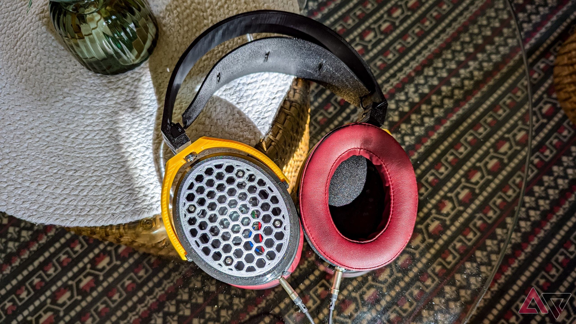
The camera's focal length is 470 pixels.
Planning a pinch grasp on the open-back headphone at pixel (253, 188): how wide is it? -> About 17.7 cm across.
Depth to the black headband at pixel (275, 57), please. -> 38.3 cm.
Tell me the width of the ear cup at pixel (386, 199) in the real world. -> About 8.8 cm.
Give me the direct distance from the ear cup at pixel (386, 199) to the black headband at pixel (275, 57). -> They're about 14.6 cm apart.
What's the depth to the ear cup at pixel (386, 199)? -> Somewhere near 35.7 cm.
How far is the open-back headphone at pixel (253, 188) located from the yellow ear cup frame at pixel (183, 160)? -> It's about 5.4 cm.
